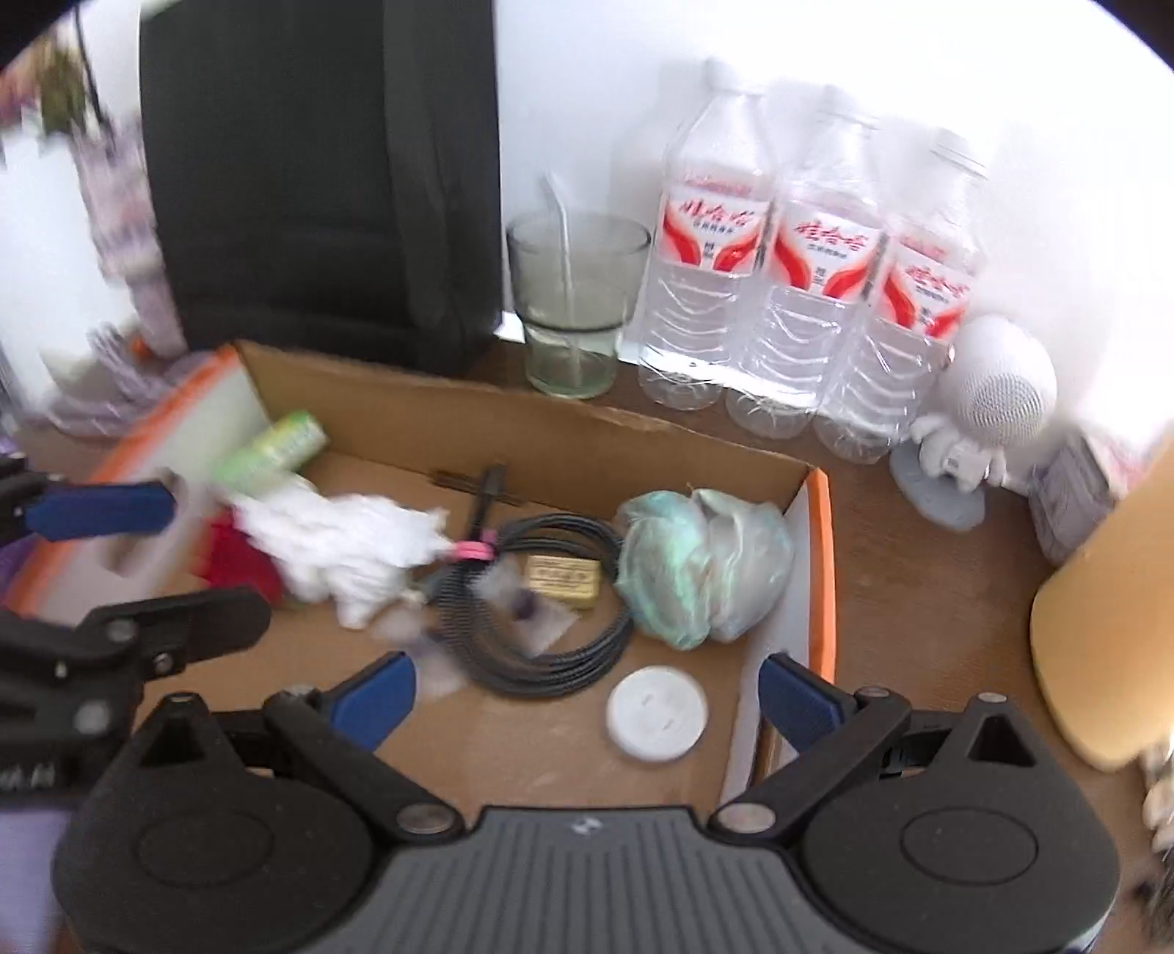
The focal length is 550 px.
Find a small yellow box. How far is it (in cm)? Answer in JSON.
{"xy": [563, 580], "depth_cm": 24.6}
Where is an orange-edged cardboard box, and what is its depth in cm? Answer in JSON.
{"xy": [588, 456], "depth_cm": 25.3}
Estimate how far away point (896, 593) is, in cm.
26.8
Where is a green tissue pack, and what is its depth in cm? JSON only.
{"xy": [283, 448], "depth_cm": 25.7}
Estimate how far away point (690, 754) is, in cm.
20.9
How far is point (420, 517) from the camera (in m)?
0.25
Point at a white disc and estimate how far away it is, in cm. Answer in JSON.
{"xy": [657, 716], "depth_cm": 21.1}
